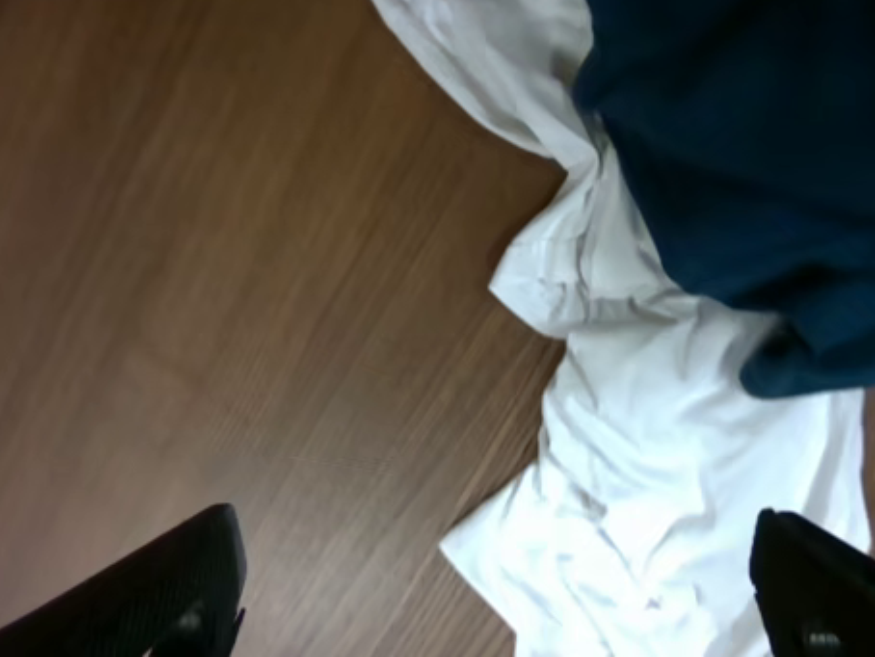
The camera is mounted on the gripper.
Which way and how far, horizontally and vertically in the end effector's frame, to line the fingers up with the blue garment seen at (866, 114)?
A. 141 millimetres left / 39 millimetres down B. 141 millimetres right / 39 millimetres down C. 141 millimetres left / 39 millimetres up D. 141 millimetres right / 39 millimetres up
D.

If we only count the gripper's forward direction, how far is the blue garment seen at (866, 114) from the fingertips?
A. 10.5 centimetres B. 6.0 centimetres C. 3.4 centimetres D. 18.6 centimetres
D.

